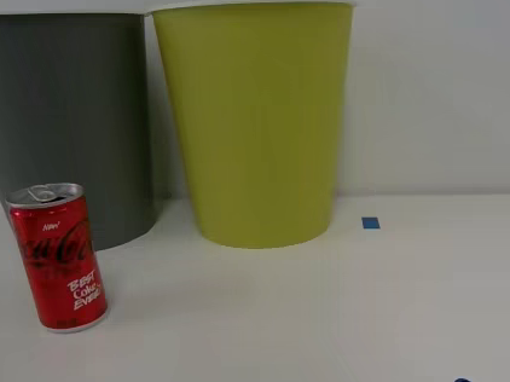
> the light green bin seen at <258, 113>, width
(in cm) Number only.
16.5
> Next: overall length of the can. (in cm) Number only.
11.2
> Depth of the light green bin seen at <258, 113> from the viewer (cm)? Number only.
43.0
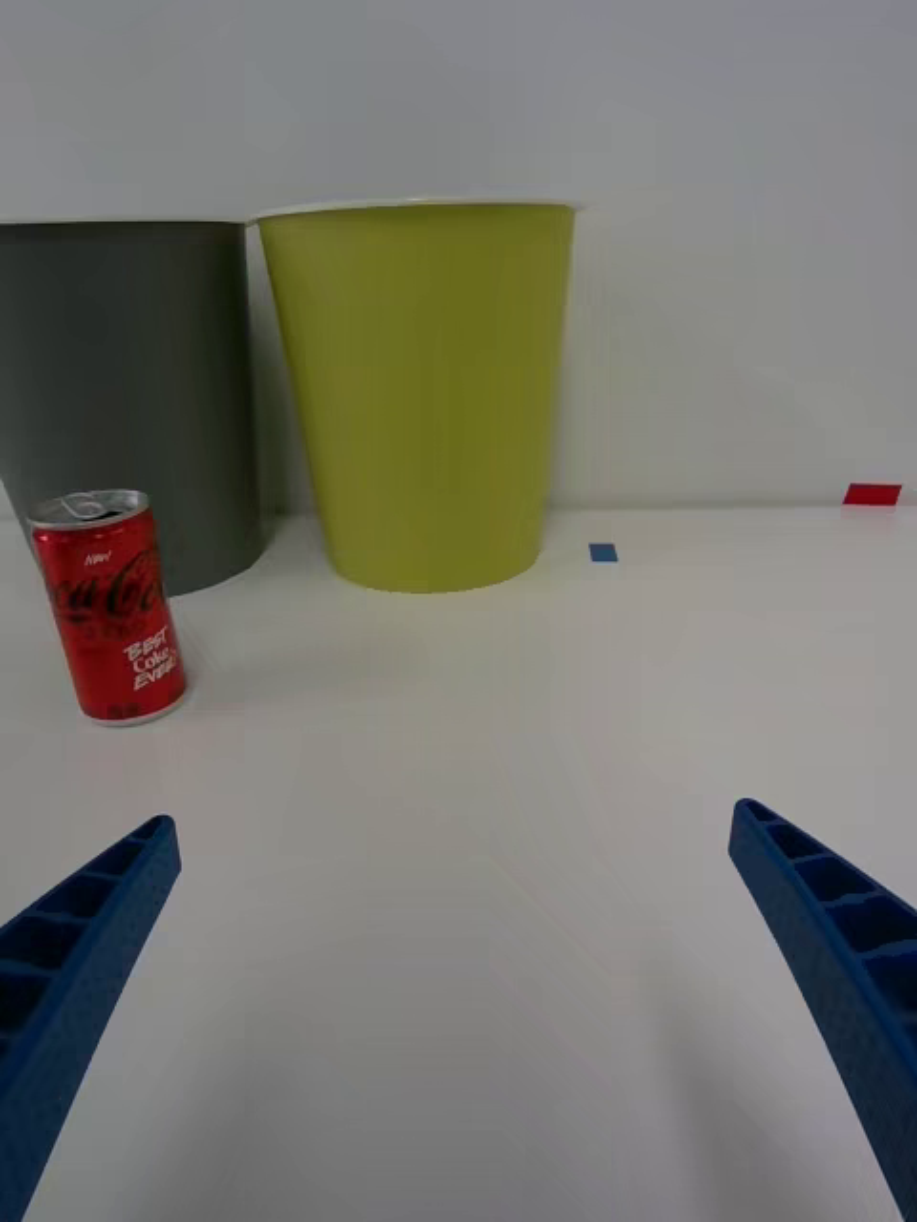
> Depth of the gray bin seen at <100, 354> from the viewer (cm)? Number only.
42.0
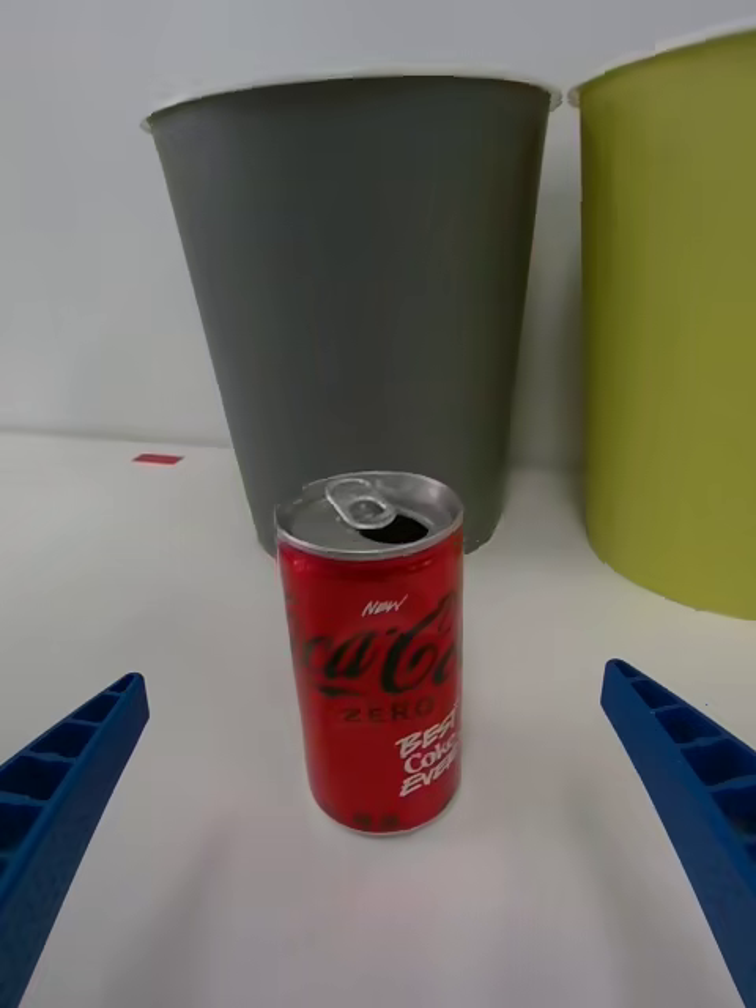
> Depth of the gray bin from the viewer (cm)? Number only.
25.9
